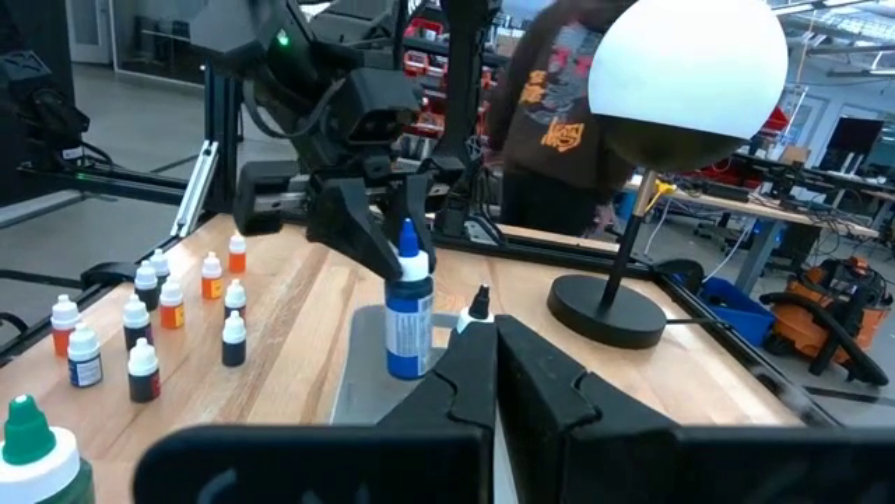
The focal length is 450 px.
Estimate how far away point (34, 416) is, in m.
0.17
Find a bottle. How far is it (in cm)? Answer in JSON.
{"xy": [409, 293], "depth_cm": 30.6}
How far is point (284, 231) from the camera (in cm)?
66.5
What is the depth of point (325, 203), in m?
0.30
